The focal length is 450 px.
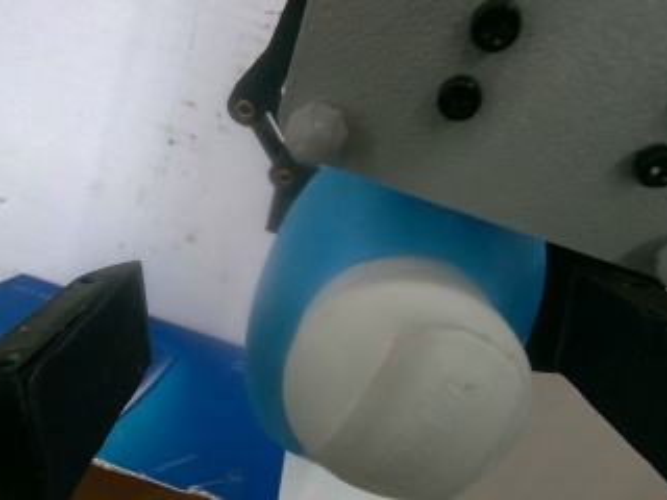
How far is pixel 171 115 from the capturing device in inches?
13.18

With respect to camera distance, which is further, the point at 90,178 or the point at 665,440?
the point at 90,178

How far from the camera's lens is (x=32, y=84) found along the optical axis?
1.074 ft

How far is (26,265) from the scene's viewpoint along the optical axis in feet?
1.189

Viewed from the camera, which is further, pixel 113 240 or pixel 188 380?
pixel 113 240

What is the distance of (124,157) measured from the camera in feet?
1.121

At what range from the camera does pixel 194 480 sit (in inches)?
9.14

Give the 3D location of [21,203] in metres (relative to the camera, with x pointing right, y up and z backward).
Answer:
(-0.252, 0.038, -0.349)

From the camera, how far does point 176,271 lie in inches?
14.39

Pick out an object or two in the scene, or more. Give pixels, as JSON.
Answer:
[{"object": "white cap", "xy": [407, 401]}]

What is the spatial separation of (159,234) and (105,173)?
0.062m

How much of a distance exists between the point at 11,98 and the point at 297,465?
389 millimetres

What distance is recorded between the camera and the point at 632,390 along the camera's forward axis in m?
0.078

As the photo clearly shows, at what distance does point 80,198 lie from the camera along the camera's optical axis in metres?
0.349

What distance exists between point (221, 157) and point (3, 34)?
0.184 metres

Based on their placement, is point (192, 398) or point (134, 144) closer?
point (192, 398)

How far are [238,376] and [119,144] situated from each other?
20.0 cm

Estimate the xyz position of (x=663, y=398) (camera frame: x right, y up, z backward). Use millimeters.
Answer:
(51, -23, -73)
